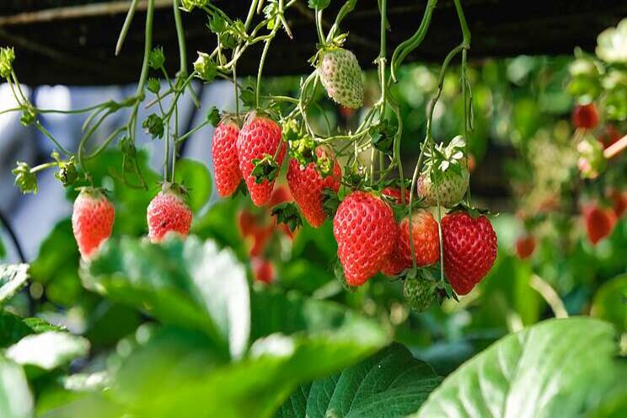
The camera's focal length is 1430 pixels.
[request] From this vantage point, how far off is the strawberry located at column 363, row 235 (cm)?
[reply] 69.2
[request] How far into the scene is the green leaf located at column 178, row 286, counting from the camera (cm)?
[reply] 50.1
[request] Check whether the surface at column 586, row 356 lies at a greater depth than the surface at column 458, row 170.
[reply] No.
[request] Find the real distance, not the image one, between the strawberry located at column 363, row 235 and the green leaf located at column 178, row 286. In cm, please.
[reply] 20.4
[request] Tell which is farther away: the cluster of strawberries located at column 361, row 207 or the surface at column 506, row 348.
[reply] cluster of strawberries located at column 361, row 207
